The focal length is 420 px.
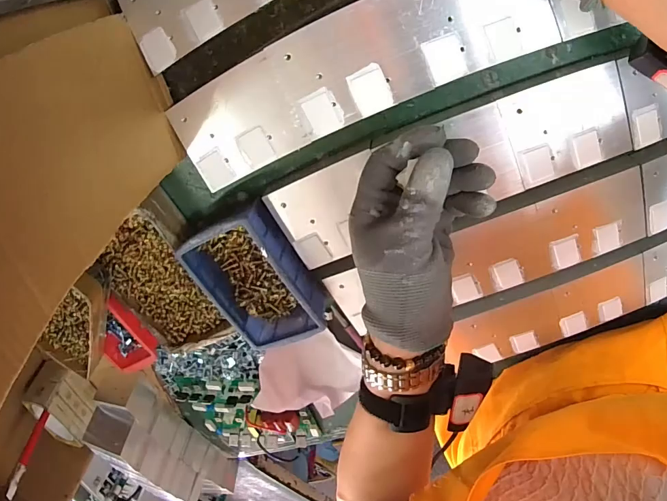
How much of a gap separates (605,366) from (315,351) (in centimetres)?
34.4

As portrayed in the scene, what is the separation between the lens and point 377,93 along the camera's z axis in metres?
0.299

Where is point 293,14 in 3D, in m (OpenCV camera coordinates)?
(-0.041, -0.186, 0.298)

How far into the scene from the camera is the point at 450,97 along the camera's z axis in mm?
315

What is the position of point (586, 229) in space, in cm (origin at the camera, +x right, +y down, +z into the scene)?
(23.3, -1.7, 33.7)

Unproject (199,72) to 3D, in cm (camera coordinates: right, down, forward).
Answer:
(-12.4, -14.9, 33.2)

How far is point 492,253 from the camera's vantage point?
36.6cm

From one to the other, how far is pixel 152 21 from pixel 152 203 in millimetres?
168

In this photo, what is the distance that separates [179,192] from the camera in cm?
40.2

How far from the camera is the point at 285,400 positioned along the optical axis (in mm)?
510

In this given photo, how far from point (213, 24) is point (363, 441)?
353mm

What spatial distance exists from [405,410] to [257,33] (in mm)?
319

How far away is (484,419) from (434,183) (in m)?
0.338

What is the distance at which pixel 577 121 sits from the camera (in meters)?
0.282

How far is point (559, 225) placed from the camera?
0.339 m

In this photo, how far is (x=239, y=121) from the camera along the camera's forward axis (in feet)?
1.077

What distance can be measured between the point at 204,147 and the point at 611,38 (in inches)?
14.22

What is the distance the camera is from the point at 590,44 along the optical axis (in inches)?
10.35
